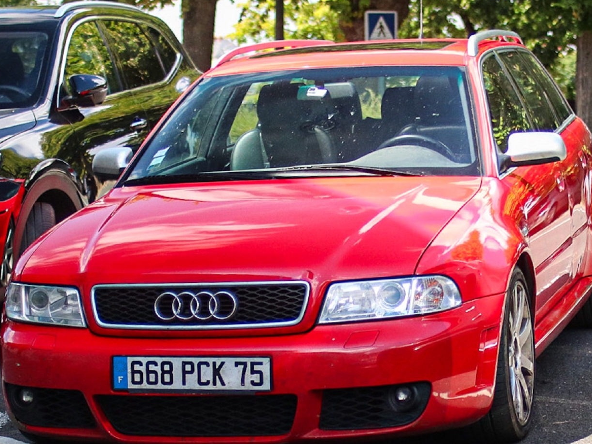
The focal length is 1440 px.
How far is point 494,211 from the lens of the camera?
552cm

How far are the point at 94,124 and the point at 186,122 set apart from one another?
2.18 metres

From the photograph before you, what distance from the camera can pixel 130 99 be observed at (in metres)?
9.46

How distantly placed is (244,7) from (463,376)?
30.4 meters

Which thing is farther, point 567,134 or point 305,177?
point 567,134

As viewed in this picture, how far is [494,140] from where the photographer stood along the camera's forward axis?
20.1ft

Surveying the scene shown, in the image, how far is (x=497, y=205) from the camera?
5.59 meters

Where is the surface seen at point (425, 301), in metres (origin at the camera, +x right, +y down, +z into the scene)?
(0.44, 0.27, 4.93)

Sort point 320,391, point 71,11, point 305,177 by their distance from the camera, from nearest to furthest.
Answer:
point 320,391 < point 305,177 < point 71,11

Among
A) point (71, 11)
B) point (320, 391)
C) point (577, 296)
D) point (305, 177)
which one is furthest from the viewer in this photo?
point (71, 11)

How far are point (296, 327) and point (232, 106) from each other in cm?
192

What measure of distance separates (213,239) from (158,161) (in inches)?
51.2

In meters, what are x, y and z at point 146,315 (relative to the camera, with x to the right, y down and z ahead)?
(-0.52, 0.32, 5.00)

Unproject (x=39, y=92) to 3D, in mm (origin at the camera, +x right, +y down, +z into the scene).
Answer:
(-1469, -740, 8322)

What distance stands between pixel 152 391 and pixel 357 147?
170cm

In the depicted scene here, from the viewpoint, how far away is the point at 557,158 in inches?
234

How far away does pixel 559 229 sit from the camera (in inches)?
256

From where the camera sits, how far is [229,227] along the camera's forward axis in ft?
17.3

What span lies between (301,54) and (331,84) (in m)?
0.51

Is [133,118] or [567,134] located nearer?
[567,134]

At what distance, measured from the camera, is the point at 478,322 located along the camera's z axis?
502 centimetres

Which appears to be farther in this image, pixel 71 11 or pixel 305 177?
pixel 71 11

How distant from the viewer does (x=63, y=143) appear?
26.7ft
